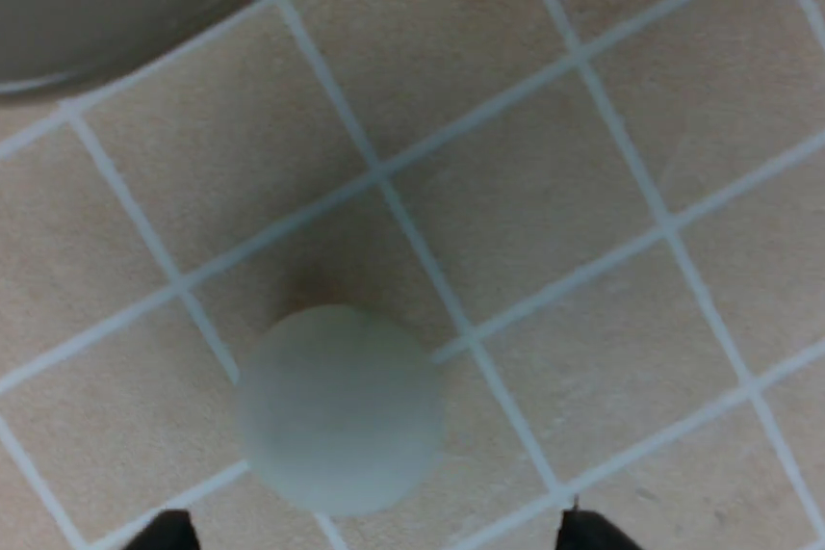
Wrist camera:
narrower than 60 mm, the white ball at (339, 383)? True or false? true
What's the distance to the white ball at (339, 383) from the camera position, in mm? 161
